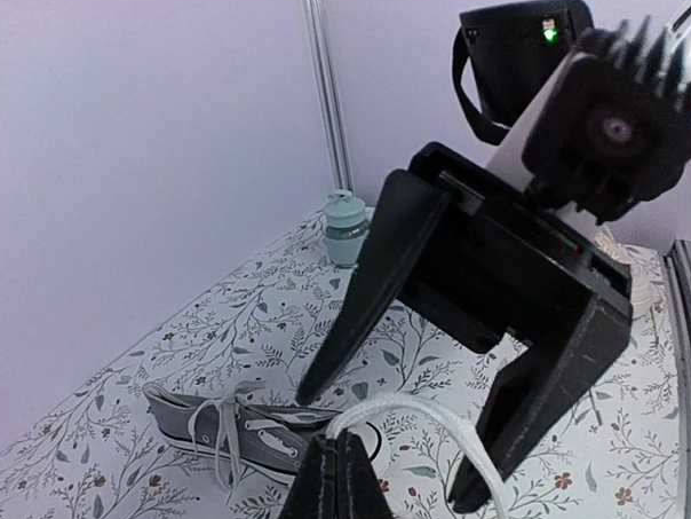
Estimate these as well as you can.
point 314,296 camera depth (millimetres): 591
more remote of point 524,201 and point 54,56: point 54,56
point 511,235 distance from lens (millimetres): 122
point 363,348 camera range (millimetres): 477
